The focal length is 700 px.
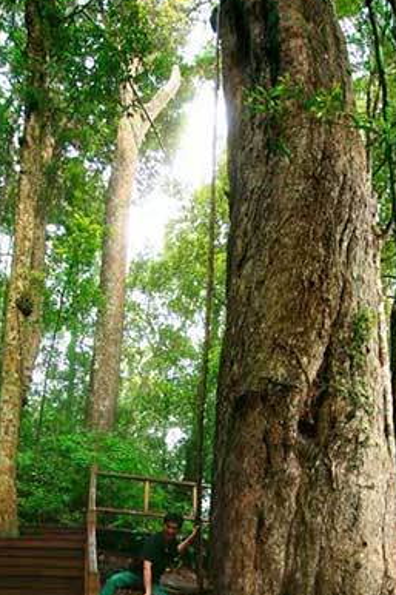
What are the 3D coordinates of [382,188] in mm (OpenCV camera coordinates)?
(1454, -832, 5587)

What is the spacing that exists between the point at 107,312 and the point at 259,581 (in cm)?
1322

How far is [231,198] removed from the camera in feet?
22.6

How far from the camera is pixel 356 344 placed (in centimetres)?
550

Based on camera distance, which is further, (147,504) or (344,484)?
(147,504)

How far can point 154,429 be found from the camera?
89.8 feet

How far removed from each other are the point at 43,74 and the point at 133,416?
51.7 ft

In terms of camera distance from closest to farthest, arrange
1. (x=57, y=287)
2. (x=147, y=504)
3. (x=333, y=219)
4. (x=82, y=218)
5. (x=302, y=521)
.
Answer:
(x=302, y=521) → (x=333, y=219) → (x=147, y=504) → (x=82, y=218) → (x=57, y=287)

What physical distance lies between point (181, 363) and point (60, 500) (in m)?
9.59

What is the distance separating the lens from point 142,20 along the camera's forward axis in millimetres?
12362

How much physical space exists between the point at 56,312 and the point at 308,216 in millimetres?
14684

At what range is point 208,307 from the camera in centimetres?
637

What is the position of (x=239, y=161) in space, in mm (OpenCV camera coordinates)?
(409, -1249, 6893)

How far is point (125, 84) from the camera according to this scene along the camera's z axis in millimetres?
12687

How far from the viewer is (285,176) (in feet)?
20.5

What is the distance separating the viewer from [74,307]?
60.4ft

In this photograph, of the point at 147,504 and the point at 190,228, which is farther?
the point at 190,228

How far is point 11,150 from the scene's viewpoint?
2056 cm

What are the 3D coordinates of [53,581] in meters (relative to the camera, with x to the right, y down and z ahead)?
(-1.69, 3.28, 7.80)

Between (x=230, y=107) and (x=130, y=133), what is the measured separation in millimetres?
12747

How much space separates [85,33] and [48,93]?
56.6 inches

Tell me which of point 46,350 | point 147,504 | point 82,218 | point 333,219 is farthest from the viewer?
point 46,350

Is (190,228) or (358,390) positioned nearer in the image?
(358,390)
